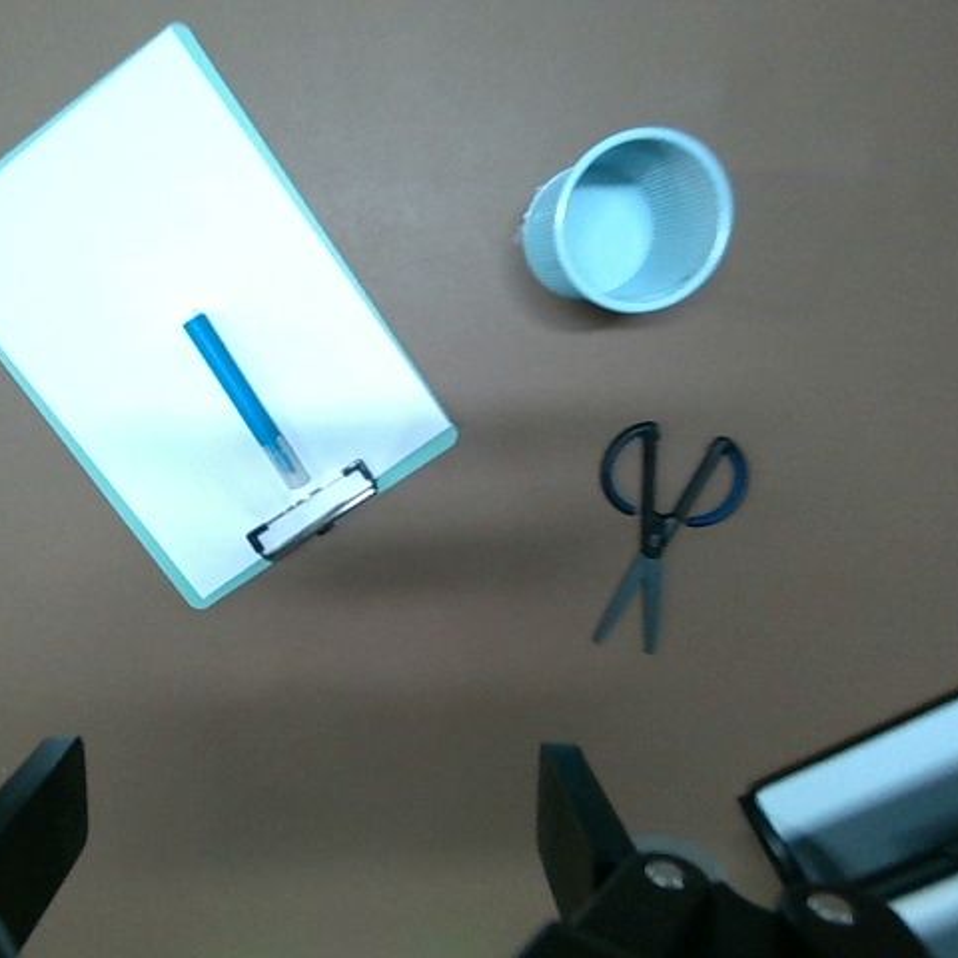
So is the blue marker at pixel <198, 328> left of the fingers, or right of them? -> Left
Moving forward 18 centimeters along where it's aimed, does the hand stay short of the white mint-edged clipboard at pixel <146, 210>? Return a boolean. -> True
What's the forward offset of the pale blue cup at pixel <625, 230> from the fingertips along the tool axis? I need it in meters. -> 0.334 meters
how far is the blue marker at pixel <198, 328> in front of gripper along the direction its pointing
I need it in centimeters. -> 33.8 centimeters
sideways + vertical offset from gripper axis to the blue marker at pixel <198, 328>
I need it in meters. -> Left by 0.094 meters, up by 0.119 meters
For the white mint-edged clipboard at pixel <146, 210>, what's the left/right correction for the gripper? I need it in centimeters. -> Left by 12.7 centimeters
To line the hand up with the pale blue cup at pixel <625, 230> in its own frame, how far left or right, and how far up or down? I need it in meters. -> Right by 0.172 meters, up by 0.179 meters
